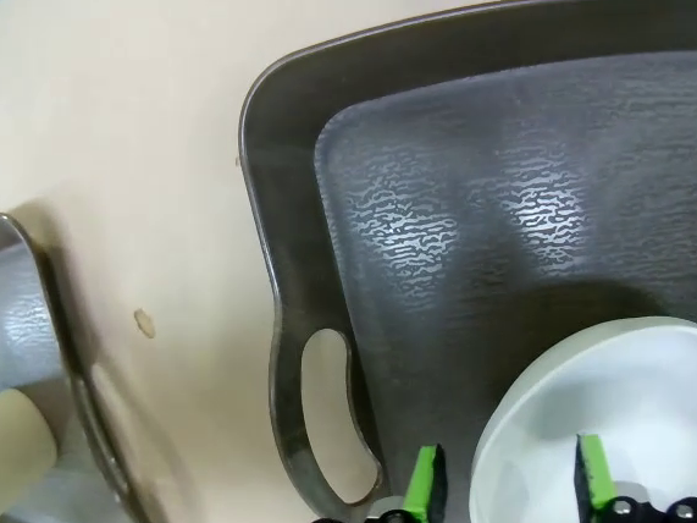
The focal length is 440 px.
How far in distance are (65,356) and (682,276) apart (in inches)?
9.94

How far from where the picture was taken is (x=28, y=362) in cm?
16.3

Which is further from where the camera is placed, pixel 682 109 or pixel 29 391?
pixel 29 391

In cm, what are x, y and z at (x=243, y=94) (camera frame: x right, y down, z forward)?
(-3.6, -5.9, 14.5)

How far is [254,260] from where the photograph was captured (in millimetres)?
163

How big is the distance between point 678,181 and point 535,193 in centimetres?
5.8

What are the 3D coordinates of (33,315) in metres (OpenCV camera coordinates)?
(-0.137, 0.022, 0.158)

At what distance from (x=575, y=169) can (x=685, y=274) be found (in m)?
0.060

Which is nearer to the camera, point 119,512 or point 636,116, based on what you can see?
point 636,116

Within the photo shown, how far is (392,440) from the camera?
16.3 centimetres

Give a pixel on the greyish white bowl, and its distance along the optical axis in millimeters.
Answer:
(637, 396), 121 millimeters

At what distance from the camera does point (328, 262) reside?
5.96 inches

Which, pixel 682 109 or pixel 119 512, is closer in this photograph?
pixel 682 109

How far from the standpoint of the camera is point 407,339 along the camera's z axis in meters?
0.154

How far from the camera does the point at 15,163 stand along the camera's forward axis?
5.48 inches

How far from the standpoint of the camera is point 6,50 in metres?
0.124

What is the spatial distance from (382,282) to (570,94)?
0.302ft

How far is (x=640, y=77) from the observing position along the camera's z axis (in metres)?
0.122
